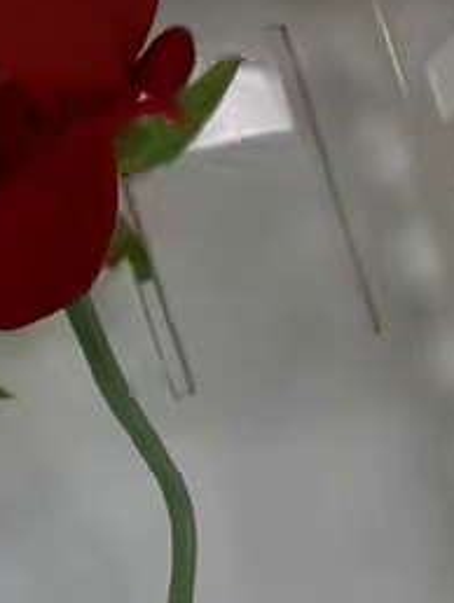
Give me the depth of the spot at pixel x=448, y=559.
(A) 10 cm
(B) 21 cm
(B) 21 cm
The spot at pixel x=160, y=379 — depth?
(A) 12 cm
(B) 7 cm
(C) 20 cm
(C) 20 cm
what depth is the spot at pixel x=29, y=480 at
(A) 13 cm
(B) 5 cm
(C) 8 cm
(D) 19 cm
(D) 19 cm
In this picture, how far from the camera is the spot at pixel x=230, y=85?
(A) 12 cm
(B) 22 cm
(B) 22 cm
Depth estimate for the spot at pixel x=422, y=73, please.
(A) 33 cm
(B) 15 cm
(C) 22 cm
(C) 22 cm
